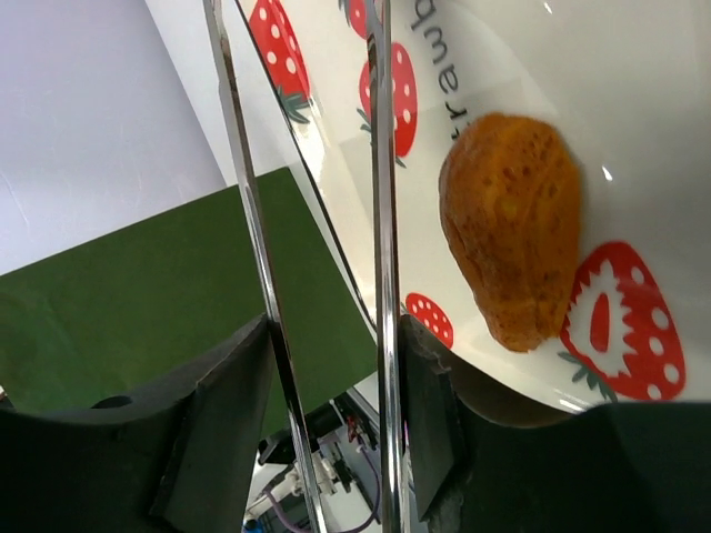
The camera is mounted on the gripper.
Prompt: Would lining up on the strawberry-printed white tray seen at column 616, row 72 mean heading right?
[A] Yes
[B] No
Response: [A] Yes

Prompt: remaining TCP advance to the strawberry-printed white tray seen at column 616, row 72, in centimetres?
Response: 2.2 centimetres

